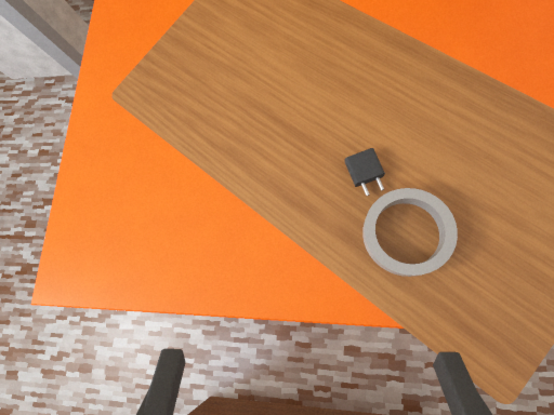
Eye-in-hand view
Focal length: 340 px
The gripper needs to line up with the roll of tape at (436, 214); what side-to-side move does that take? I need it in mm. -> I'd say 172 mm right.
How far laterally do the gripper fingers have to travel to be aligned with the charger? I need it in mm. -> Looks like 96 mm right.
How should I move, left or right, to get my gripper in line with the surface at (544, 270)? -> Right, no doubt.
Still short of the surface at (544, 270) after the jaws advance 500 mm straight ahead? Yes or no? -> No.
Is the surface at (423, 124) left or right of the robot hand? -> From what I can see, right.
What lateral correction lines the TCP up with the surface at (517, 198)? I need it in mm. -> Roughly 269 mm right for the surface at (517, 198).
